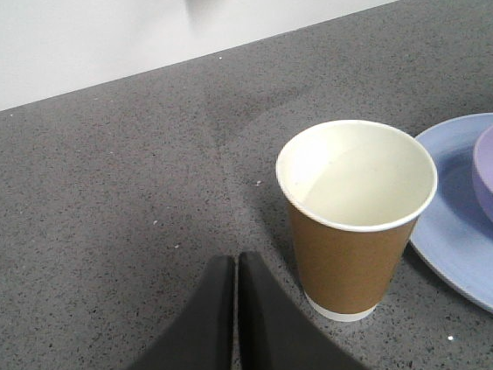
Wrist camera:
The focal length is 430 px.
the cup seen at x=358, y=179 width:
0.08 m
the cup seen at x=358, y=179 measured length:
0.12 m
